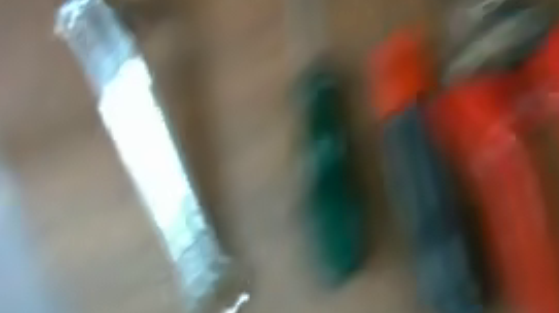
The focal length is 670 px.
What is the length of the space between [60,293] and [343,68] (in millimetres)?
151

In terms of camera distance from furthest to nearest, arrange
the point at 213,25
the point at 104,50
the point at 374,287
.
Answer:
1. the point at 104,50
2. the point at 213,25
3. the point at 374,287

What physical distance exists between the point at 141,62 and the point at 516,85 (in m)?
0.146

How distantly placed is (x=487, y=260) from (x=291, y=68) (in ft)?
0.320

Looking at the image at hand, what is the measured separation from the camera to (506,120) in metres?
0.202

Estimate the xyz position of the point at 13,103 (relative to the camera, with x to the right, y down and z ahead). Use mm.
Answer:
(-107, -21, 305)

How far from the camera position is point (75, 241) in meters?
0.289

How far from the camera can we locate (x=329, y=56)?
0.790 ft

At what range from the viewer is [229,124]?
0.258 m

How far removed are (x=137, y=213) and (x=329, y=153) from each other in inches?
3.49

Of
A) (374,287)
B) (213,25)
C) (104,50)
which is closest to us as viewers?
(374,287)

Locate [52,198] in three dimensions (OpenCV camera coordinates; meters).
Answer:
(-0.090, 0.018, 0.295)

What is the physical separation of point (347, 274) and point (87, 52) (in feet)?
0.460

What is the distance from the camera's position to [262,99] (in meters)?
0.252

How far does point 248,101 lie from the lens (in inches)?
10.04

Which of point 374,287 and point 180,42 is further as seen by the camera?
point 180,42

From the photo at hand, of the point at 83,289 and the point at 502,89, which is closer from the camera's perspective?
the point at 502,89

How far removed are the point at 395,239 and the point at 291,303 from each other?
47 mm

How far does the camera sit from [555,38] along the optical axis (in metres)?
0.199

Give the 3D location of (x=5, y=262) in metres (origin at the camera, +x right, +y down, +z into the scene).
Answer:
(-0.113, 0.046, 0.306)

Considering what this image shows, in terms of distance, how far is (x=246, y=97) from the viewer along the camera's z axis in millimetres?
255

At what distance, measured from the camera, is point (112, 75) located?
0.283 m

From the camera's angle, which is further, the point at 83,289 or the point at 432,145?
the point at 83,289
